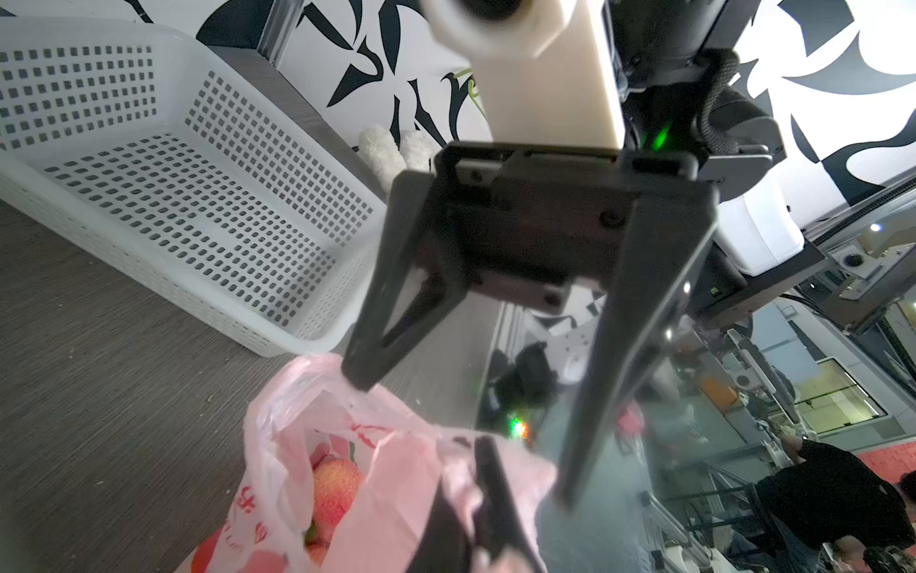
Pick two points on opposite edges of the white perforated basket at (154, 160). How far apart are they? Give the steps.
True size ≈ 26.3 cm
Opposite edges: (117, 268), (235, 72)
Apparent size = √((235 − 117)² + (268 − 72)²) = 229 px
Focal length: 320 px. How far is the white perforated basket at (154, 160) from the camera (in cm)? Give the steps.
Distance = focal length × true size ÷ apparent size = 320 × 26.3 ÷ 229 = 36.8 cm
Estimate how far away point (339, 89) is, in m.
0.715
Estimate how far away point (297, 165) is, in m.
0.454
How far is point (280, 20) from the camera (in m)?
0.655
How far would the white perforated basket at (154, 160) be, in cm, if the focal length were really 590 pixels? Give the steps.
Distance = focal length × true size ÷ apparent size = 590 × 26.3 ÷ 229 = 67.8 cm
